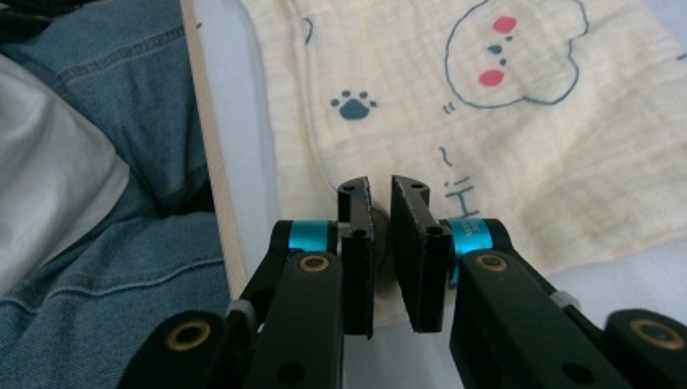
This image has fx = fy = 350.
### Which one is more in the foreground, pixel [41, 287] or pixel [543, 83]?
pixel [543, 83]

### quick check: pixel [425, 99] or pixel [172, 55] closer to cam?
pixel [425, 99]

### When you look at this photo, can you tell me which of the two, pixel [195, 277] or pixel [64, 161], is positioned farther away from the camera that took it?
pixel [64, 161]

